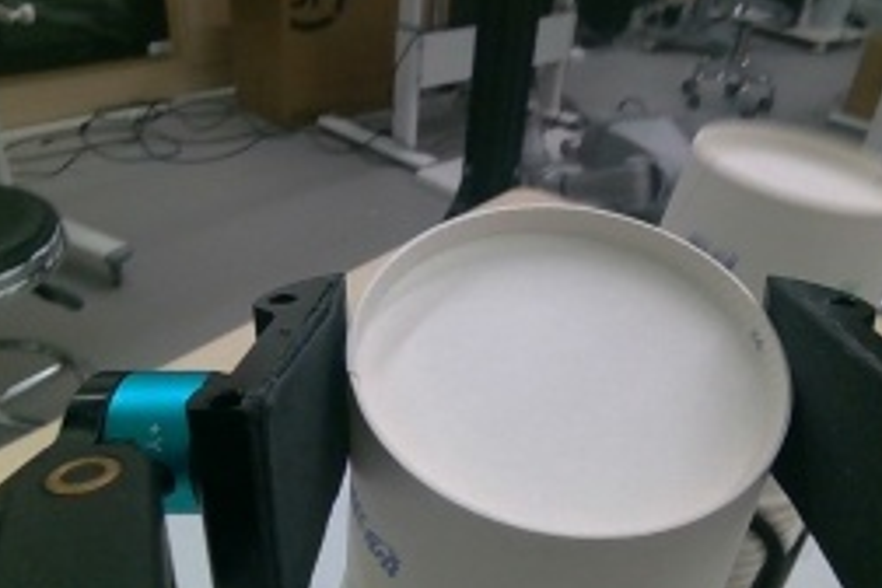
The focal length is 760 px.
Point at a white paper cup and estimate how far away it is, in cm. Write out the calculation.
Position in the image: (565, 362)
Edge pixels: (355, 470), (753, 489)
Span in the image = sqrt((753 - 355)^2 + (489 - 470)^2) = 398 px
True span ≈ 4.5 cm
Depth = focal length * true span / span in the image = 760 * 4.5 / 398 = 8.6 cm
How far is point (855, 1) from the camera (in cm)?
446.1
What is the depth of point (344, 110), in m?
2.453
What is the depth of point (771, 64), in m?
3.916
